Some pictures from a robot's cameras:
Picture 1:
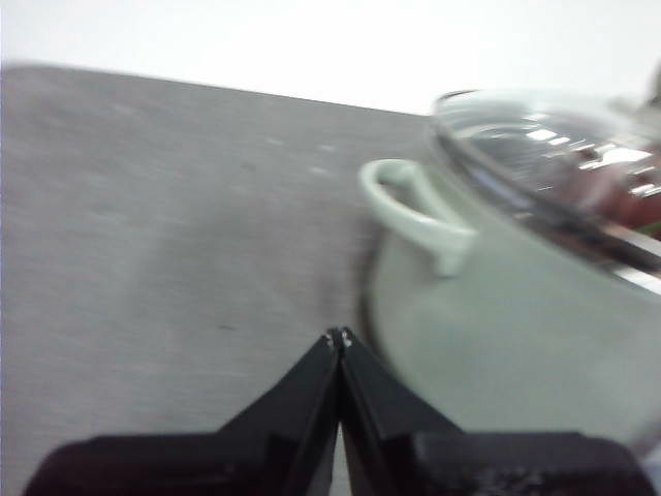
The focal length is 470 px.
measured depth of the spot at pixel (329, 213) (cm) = 44.0
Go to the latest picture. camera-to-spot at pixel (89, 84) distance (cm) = 61.9
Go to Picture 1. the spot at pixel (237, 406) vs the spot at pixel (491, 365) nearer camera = spot at pixel (491, 365)
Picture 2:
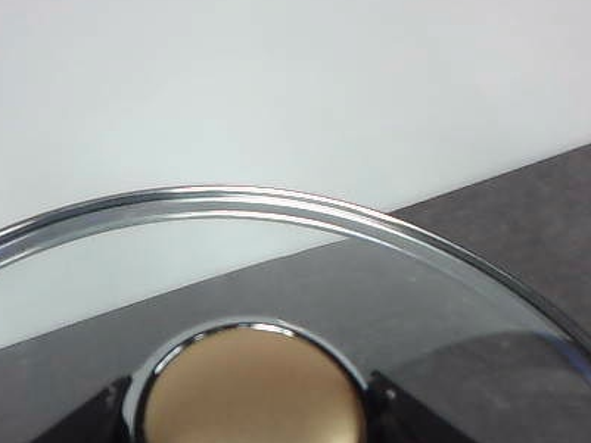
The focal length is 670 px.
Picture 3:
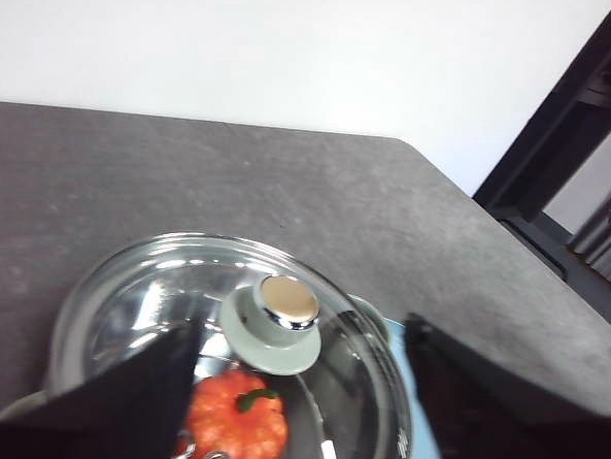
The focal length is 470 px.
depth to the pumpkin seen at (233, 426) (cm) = 27.6
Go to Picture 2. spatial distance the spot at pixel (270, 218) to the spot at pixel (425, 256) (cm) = 5.6
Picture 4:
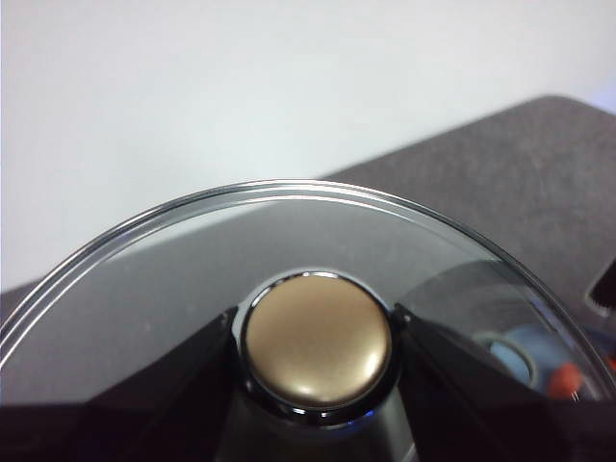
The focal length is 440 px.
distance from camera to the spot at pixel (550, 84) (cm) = 105.8
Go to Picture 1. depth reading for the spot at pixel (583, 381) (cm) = 18.8
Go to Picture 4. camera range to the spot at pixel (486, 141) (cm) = 95.8
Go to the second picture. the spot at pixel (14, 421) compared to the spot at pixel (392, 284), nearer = spot at pixel (14, 421)
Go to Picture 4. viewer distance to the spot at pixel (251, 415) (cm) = 11.4
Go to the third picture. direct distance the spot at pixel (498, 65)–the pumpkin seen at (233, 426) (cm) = 124.2
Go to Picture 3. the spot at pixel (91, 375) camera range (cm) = 27.3
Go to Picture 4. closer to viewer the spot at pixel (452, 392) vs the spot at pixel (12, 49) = spot at pixel (452, 392)
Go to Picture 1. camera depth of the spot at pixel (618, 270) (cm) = 16.5
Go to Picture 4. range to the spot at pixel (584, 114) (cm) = 100.8
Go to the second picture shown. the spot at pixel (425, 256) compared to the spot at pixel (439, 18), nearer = spot at pixel (425, 256)
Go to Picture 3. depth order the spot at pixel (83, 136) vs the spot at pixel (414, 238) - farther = spot at pixel (414, 238)
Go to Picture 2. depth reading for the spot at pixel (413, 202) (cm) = 95.3
